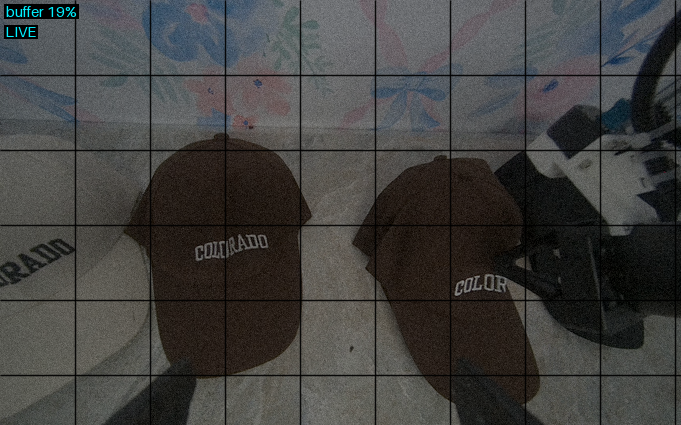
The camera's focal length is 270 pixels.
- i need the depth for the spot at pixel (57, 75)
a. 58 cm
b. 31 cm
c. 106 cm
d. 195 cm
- b
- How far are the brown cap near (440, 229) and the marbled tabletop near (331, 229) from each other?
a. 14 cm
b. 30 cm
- a
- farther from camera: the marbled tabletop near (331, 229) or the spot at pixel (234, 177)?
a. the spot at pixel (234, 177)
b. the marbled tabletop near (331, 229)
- b
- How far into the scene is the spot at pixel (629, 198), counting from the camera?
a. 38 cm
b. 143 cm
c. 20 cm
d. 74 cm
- c
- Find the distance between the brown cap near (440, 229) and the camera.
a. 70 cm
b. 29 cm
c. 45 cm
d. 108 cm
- b
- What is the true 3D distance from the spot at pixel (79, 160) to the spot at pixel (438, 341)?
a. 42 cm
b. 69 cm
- a
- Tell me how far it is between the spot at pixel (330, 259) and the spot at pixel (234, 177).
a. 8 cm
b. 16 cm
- b
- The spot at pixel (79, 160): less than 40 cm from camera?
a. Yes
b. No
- a
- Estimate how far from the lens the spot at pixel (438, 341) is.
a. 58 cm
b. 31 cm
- b
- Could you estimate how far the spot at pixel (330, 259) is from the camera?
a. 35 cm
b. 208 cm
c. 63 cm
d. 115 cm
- a
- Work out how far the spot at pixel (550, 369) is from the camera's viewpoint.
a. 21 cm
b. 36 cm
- b
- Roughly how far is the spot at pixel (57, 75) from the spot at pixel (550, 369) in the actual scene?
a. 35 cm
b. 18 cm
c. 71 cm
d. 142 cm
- c
